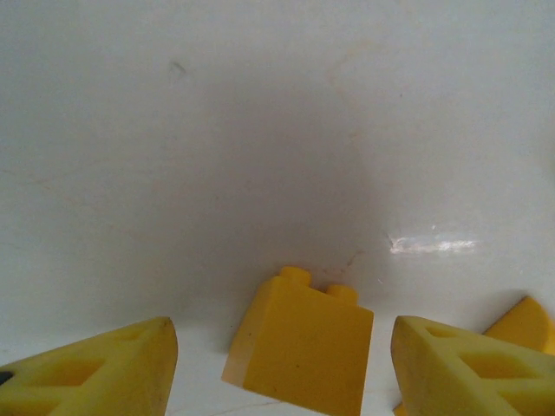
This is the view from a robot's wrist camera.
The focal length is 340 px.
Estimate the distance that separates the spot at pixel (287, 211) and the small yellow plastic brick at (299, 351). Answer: 1.5 in
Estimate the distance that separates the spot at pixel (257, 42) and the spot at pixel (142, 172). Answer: 1.8 in
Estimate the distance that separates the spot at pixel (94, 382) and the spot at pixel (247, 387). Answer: 1.4 in
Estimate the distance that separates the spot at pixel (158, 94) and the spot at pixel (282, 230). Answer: 2.0 in
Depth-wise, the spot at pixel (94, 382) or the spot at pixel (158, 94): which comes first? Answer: the spot at pixel (94, 382)
